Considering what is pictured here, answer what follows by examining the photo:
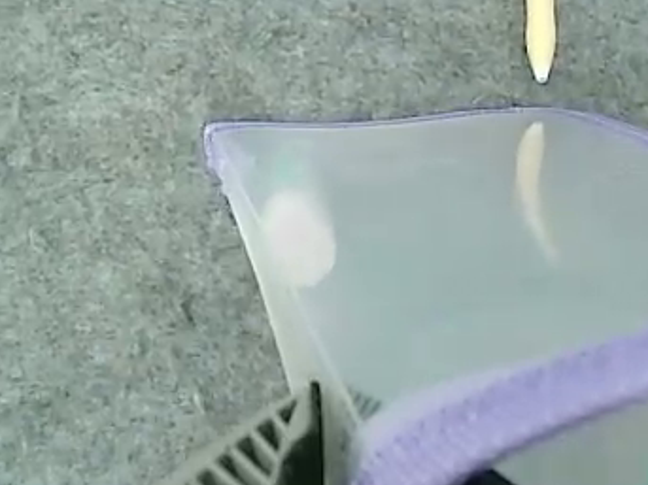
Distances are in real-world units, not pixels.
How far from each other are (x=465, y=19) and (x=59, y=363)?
0.19 metres

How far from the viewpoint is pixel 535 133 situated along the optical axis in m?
0.29

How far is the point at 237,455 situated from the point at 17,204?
197 millimetres

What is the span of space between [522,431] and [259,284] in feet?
0.62

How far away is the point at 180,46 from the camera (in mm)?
307

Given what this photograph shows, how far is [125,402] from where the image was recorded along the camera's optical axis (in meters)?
0.27

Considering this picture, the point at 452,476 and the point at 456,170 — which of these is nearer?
the point at 452,476

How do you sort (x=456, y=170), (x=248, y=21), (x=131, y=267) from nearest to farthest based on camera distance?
(x=456, y=170) < (x=131, y=267) < (x=248, y=21)

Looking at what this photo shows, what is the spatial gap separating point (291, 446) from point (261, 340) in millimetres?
160

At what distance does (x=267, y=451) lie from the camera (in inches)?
4.56

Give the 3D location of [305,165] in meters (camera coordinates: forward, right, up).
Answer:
(0.266, -0.006, 0.024)

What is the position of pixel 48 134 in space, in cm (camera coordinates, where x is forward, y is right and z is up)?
(29.4, -9.1, 3.6)

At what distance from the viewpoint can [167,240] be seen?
0.940 ft

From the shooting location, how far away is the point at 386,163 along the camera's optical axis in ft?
0.87

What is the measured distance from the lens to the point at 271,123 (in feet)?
0.98

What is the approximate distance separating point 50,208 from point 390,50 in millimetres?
130

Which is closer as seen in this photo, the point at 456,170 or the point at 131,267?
the point at 456,170

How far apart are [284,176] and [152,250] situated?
56mm

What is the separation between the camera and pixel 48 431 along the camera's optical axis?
0.877 ft

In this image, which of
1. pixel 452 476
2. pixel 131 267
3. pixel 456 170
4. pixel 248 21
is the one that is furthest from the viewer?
pixel 248 21

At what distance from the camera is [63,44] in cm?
30.4

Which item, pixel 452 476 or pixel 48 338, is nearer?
pixel 452 476

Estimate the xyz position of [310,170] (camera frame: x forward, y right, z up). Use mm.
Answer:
(262, -4, 22)
